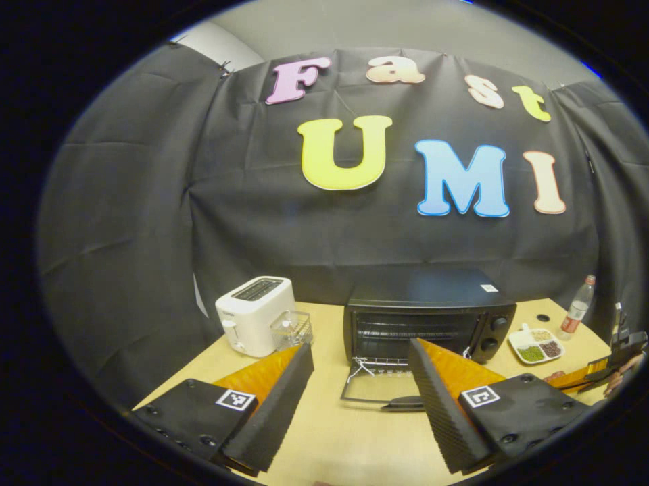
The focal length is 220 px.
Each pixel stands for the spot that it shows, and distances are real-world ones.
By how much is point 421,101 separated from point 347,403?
1063mm

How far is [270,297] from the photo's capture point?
1.643ft

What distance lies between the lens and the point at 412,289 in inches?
17.37

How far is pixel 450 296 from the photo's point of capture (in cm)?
37.5

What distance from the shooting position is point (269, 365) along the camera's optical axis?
10.0 centimetres

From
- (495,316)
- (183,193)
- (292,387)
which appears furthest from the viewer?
(183,193)

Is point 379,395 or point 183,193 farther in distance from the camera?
point 183,193

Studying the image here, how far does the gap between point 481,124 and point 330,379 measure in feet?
3.38

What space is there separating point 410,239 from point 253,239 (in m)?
0.57

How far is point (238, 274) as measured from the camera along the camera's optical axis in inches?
33.46

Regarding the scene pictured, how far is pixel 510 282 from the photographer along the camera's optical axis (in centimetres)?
58.8

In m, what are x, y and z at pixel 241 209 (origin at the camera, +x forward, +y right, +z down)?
(0.778, -0.323, -0.144)

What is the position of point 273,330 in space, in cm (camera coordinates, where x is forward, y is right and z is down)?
(46.9, -12.8, 23.4)

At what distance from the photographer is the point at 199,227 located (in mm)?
818

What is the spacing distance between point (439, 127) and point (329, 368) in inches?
36.21

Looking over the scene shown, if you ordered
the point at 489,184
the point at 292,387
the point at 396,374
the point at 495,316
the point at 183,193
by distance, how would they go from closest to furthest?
the point at 292,387 → the point at 495,316 → the point at 396,374 → the point at 489,184 → the point at 183,193

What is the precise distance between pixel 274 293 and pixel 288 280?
101mm

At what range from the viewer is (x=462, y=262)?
64.1 cm

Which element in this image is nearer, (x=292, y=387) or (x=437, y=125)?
(x=292, y=387)

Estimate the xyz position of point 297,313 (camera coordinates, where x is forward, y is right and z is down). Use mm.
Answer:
(551, -76, 214)

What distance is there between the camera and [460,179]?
601 millimetres

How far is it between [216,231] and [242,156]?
35.0 cm
